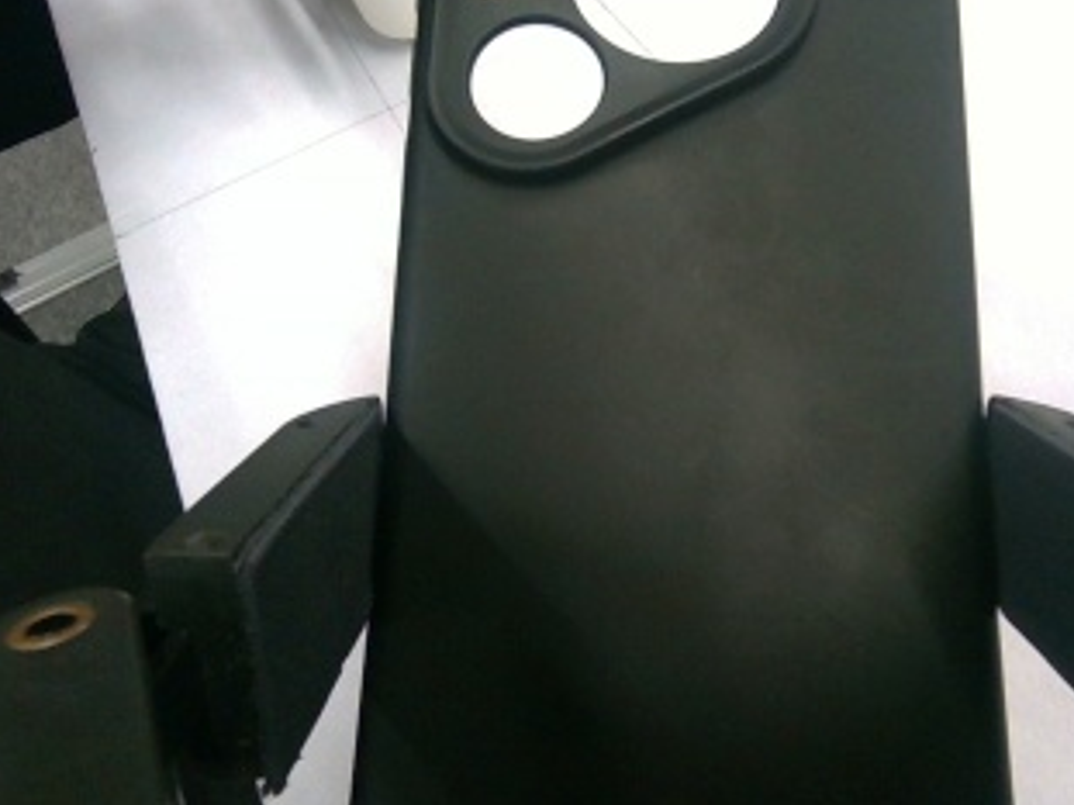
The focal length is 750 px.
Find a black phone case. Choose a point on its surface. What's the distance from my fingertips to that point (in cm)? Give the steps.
Where the fingertips would meet: at (668, 461), depth: about 11.2 cm
Black phone case: at (685, 620), depth: about 8.0 cm
Ahead = object depth - fingertip depth = 8.0 - 11.2 = -3.2 cm
Right of the fingertips: about -0.1 cm
Down from the fingertips: about 1.5 cm
Straight-line distance = sqrt(ahead^2 + right^2 + down^2) = sqrt((-3.2)^2 + (-0.1)^2 + 1.5^2) = 3.5 cm
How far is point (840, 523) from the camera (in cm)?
8.2
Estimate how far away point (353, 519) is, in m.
0.078
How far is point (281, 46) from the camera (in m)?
0.303
